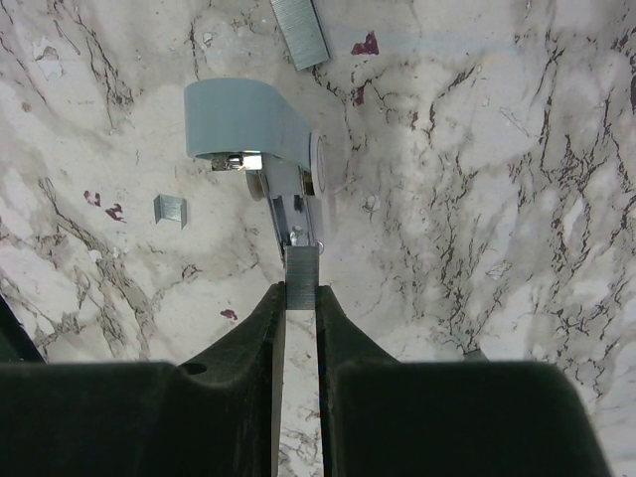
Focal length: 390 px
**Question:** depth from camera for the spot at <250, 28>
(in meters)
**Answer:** 0.134 m

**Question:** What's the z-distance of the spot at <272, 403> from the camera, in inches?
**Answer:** 3.8 in

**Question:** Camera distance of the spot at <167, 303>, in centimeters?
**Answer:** 21.9 cm

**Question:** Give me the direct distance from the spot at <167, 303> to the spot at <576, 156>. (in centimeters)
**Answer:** 20.9 cm

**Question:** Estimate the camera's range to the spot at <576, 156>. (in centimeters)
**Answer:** 14.8 cm

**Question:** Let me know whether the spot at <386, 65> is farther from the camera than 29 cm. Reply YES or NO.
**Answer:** NO

